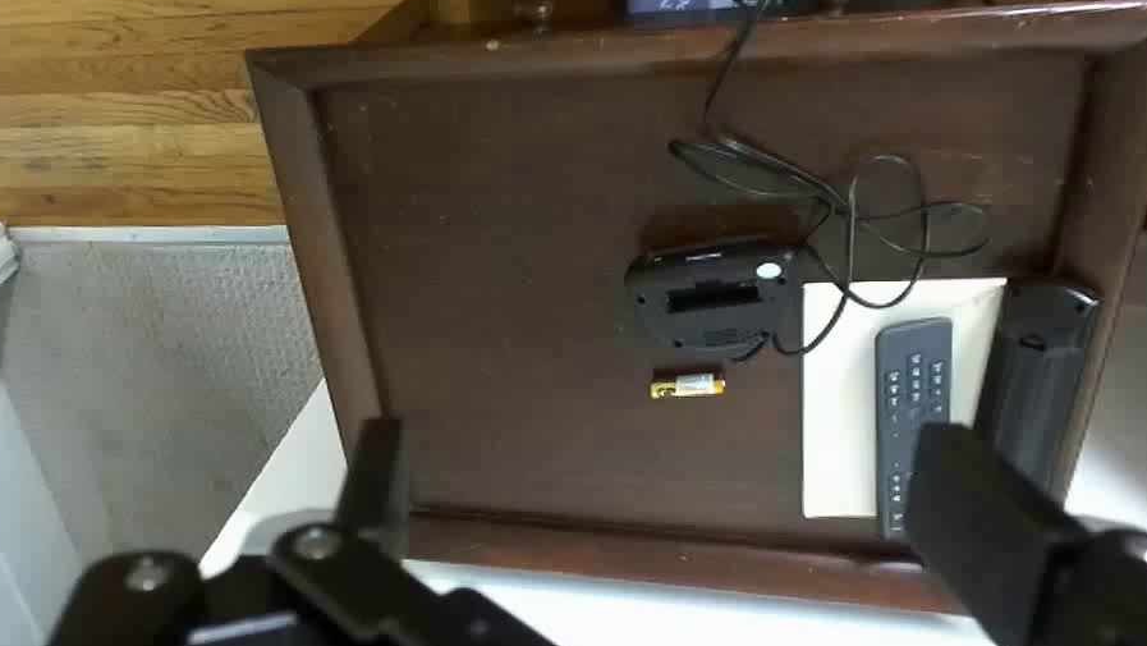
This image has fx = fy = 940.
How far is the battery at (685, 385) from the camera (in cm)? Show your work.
Real size ≈ 5.1 cm
Endpoints: (649, 387), (725, 383)
Size in the image = √((725 − 649)² + (387 − 383)²) = 76 px
Depth = focal length × real size / size in the image = 940 × 5.1 / 76 = 63.1 cm
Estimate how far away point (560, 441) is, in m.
0.71
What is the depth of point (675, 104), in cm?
55.4
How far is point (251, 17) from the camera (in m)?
1.32
